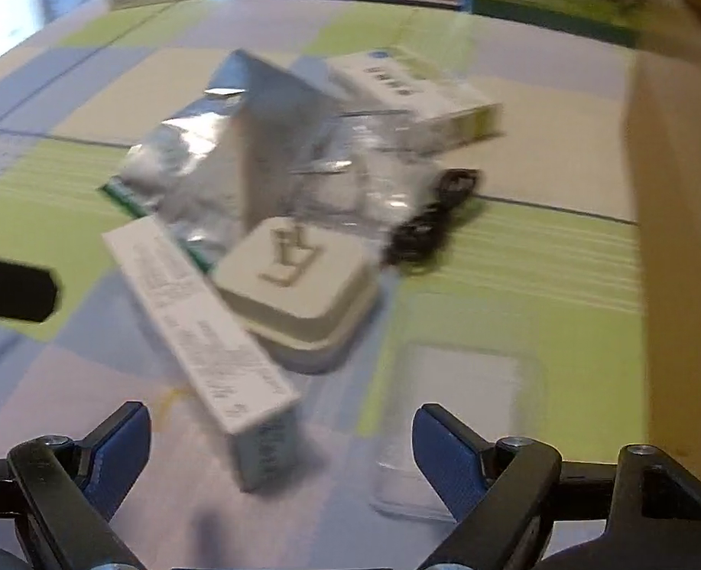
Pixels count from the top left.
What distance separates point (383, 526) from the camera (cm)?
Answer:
The depth is 18.6cm.
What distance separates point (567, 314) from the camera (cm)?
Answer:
The depth is 26.2cm.
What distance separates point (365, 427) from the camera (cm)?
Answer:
The depth is 21.6cm.
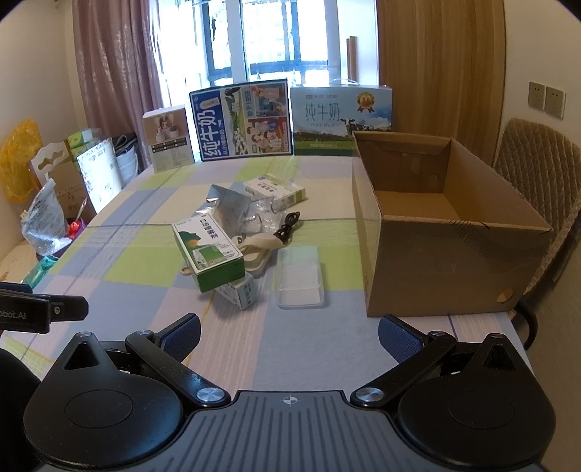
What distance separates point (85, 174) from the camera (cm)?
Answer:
The depth is 100.7cm.
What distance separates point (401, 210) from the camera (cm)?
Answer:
The depth is 47.8cm.
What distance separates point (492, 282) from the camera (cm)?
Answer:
The depth is 23.8cm.
